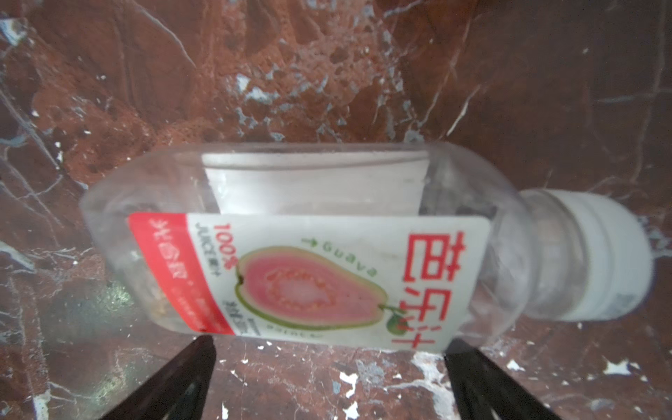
Q: How do the point at (92, 327) and the point at (257, 144) compare, which is closer to the camera?
A: point at (257, 144)
Q: Which is farther out, the point at (254, 98) or the point at (109, 357)?
A: point at (109, 357)
Q: Compared with the point at (335, 99), is the point at (440, 364) closer to the camera? Return a boolean.
A: False
